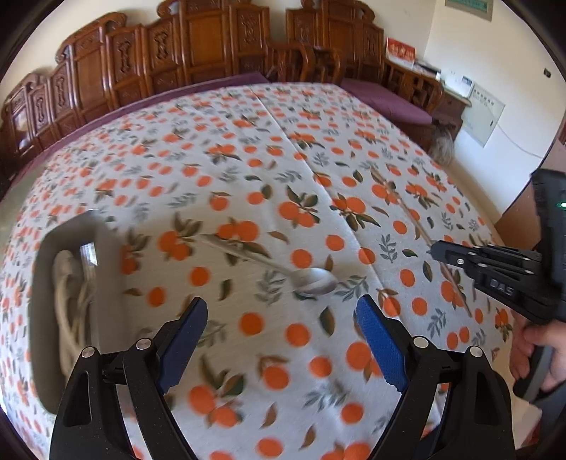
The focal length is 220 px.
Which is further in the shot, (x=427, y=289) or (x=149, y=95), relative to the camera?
(x=149, y=95)

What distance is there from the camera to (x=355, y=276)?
207 mm

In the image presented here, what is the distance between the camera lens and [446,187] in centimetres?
31.3

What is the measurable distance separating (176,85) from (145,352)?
4.259 ft

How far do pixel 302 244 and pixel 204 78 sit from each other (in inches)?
46.93

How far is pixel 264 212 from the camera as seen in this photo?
244 mm

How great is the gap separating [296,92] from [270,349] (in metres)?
0.594

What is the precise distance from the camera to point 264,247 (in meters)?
0.219

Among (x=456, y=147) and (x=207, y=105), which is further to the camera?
(x=456, y=147)

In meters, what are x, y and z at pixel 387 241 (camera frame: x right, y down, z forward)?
(0.122, 0.001, 0.233)

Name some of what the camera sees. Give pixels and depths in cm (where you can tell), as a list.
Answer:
- metal spoon [315, 278]: 20.1 cm
- grey metal tray [42, 318]

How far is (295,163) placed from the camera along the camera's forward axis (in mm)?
299

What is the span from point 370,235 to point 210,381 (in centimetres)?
22.1

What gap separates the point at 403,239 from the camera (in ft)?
0.780

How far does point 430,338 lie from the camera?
17.0cm

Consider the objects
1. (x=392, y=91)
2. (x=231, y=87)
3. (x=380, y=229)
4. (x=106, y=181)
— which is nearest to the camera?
(x=380, y=229)

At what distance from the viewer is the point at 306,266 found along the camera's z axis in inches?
8.29

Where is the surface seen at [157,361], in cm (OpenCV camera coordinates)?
(-4.7, 4.6, 6.3)
